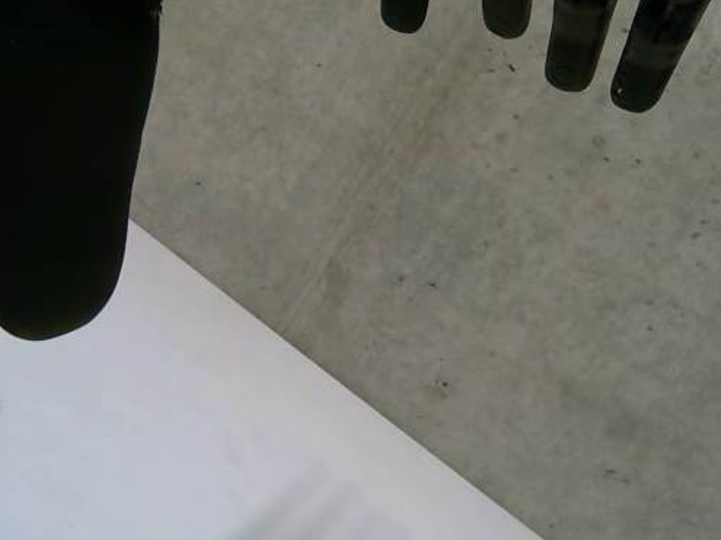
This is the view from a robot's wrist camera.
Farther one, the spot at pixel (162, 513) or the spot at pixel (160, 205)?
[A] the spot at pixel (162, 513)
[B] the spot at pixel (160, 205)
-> B
